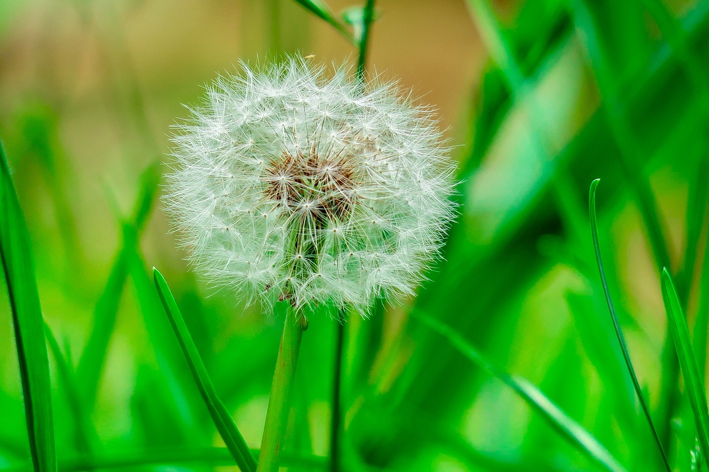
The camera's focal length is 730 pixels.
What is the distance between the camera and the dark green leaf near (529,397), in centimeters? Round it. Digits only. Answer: 12
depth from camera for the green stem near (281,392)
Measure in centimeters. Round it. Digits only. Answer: 9
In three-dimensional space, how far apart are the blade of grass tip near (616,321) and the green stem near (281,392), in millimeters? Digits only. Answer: 47
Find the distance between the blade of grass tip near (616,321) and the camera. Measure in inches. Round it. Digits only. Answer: 4
